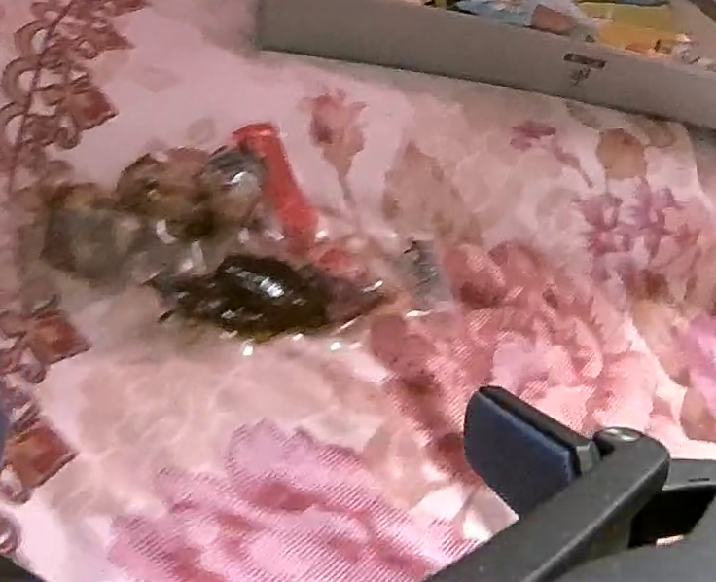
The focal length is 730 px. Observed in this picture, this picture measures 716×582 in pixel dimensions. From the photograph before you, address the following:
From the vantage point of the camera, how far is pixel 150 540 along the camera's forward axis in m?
0.18

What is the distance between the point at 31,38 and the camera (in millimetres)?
270

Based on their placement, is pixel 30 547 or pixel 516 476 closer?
pixel 516 476

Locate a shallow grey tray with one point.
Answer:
(521,53)

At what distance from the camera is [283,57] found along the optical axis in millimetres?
329

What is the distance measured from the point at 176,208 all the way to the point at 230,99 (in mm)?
69

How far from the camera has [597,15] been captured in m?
0.49

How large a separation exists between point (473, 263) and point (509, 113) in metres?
0.09

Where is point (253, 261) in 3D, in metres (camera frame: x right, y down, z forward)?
(-0.037, -0.010, 0.255)

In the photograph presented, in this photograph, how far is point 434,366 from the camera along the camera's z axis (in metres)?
0.27

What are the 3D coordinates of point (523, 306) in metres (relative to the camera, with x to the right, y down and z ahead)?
(0.072, 0.007, 0.306)

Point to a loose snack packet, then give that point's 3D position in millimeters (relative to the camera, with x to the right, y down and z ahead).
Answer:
(191, 234), at (-59, -20, 250)

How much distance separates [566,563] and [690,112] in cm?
36.7

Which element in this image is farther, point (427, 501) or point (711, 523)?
point (427, 501)

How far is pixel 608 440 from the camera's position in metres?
0.10

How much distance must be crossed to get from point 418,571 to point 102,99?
212 mm

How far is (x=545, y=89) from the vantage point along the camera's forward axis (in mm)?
360

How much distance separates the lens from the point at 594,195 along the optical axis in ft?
1.10

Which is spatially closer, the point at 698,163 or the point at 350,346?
the point at 350,346
